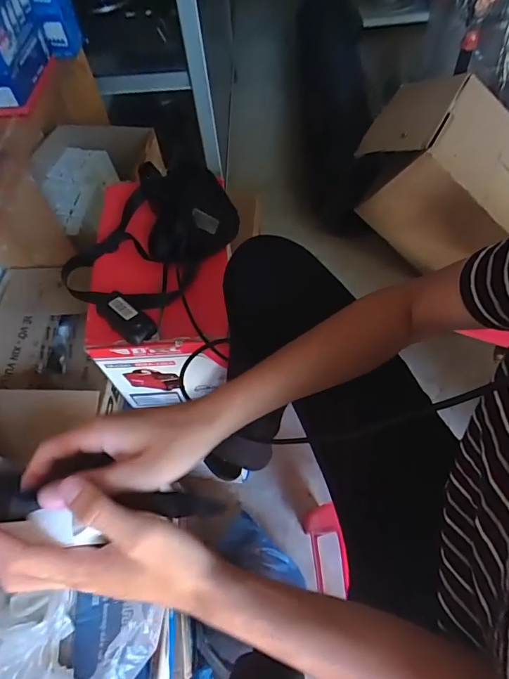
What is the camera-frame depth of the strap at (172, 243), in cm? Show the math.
Opposite edges: (211, 173), (97, 314)
Physical size across the view ≈ 31.7 cm
Size in pixels = √((211 - 97)² + (314 - 173)²) = 181 px
Focal length ≈ 420 px
Depth = focal length · physical size / size in pixels = 420 · 31.7 / 181 = 73.6 cm
